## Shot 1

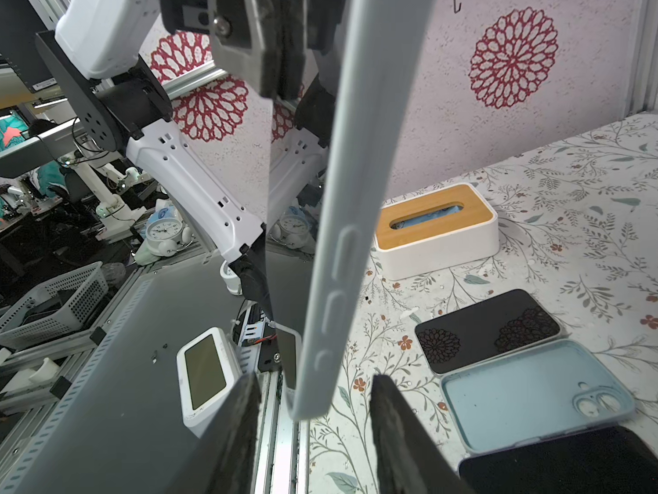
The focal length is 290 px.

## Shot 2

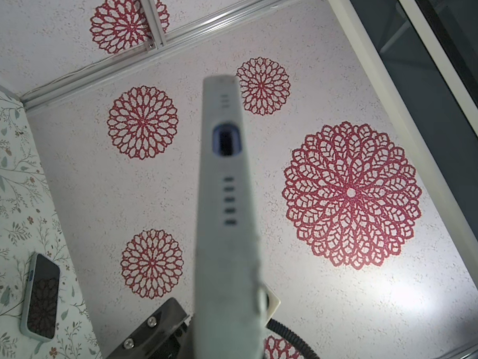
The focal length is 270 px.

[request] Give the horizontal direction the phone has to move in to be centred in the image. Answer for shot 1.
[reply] left
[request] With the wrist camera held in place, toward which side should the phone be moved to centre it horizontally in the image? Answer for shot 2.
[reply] right
